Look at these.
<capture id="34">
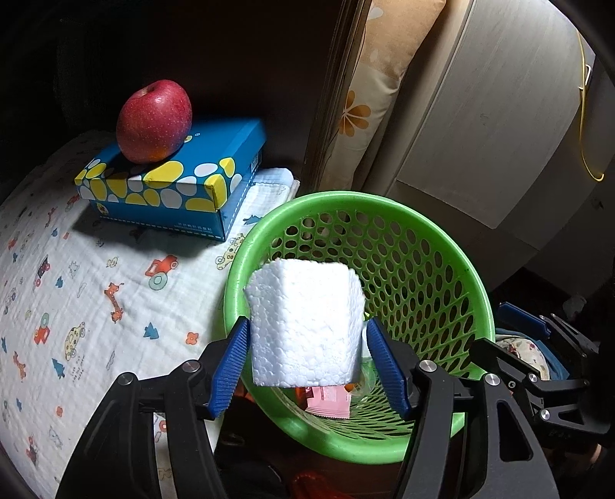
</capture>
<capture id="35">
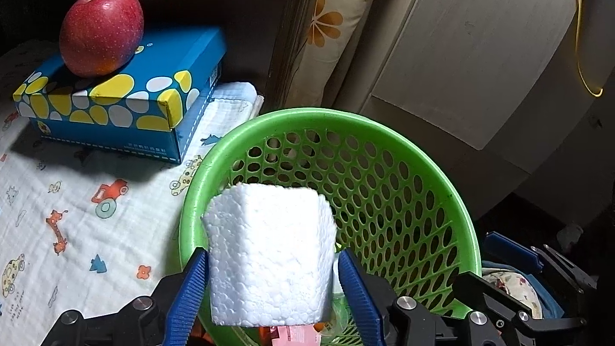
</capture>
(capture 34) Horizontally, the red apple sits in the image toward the left.
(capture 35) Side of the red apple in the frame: left.
